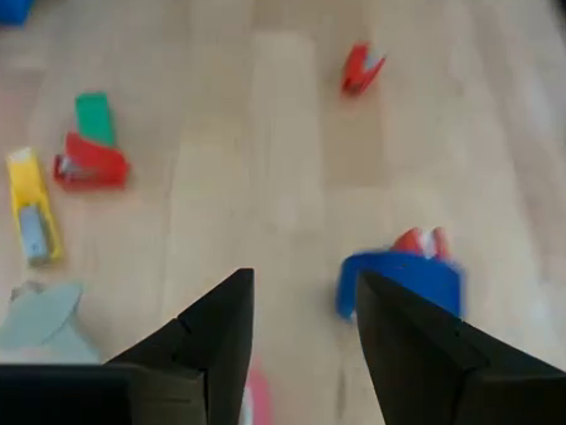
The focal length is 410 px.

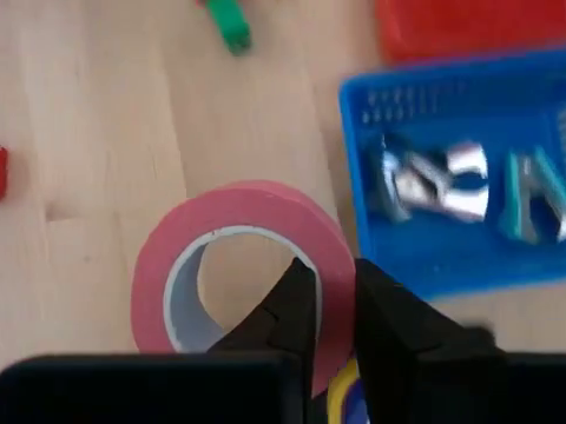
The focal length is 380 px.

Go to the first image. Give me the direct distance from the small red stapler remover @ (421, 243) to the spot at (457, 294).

Around 2.4 in.

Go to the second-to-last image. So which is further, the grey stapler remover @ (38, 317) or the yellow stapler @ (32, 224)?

It would be the yellow stapler.

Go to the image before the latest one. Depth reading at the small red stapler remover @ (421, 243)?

Maybe 9.8 in.

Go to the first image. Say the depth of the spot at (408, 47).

Maybe 13.1 in.

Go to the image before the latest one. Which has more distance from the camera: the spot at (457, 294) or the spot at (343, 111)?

I'd go with the spot at (343, 111).

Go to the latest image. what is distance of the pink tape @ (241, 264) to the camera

9.7 in.

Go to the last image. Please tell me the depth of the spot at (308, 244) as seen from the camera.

3.7 in or so.

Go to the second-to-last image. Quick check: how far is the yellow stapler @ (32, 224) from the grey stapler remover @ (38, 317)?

It comes to 2.7 in.

